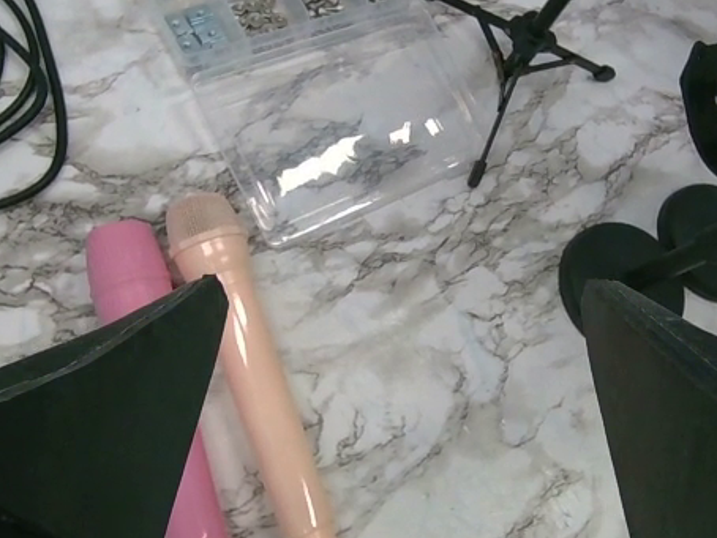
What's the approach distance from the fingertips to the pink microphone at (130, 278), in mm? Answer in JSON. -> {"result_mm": 120}
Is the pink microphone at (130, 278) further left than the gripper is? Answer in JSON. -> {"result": true}
